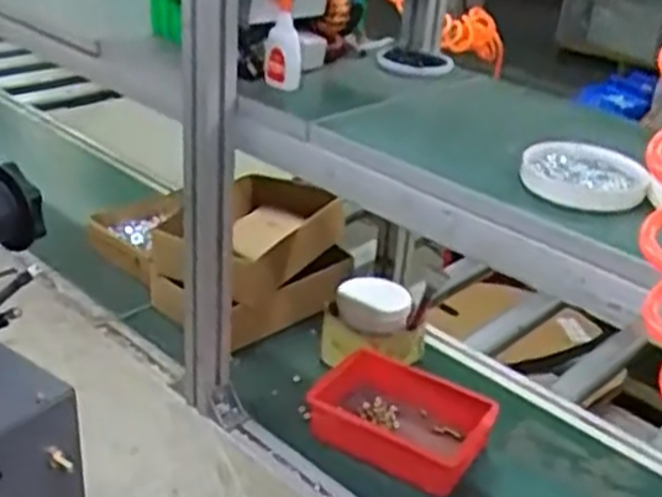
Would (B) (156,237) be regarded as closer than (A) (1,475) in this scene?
No

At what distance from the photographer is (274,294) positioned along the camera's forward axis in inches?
46.88

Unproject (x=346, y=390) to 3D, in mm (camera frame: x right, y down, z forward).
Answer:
(19, 175, 1035)

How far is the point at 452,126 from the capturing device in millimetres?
1109

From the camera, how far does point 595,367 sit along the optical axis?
47.64 inches

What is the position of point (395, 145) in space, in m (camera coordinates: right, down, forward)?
(0.085, -0.135, 1.099)

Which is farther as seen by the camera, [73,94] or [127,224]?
[73,94]

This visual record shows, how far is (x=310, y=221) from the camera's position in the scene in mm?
1243

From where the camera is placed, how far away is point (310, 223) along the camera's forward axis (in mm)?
1244

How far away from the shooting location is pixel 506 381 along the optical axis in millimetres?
1178

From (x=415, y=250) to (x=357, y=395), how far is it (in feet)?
0.97

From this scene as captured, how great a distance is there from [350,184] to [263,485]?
36.6 centimetres

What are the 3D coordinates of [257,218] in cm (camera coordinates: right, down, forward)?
(-11.7, -4.8, 133.7)

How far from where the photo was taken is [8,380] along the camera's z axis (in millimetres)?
721

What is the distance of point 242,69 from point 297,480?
46.7 cm

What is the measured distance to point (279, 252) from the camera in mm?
1186

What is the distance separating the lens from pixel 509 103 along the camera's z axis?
110.4cm

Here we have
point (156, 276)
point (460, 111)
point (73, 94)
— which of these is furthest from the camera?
point (73, 94)

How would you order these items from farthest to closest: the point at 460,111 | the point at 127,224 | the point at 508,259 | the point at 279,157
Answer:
1. the point at 127,224
2. the point at 460,111
3. the point at 279,157
4. the point at 508,259

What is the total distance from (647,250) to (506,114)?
702 millimetres

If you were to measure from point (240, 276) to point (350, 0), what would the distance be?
0.38m

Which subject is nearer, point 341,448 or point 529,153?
point 529,153

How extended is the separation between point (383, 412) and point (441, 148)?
359 millimetres
